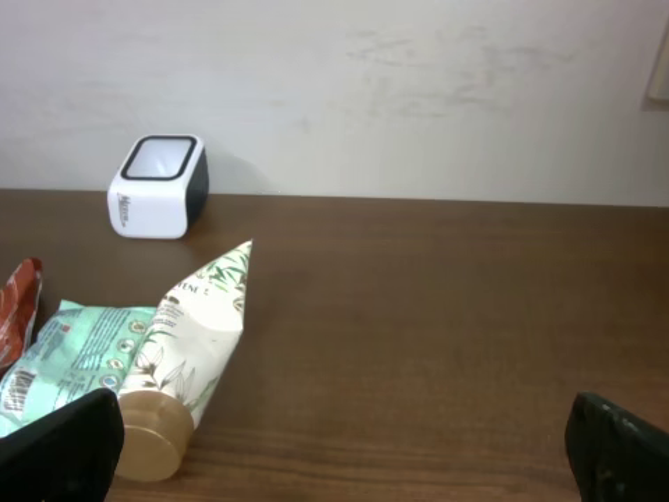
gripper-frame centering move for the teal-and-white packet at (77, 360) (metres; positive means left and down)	[+0.177, +0.120]
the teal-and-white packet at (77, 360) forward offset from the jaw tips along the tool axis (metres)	0.168
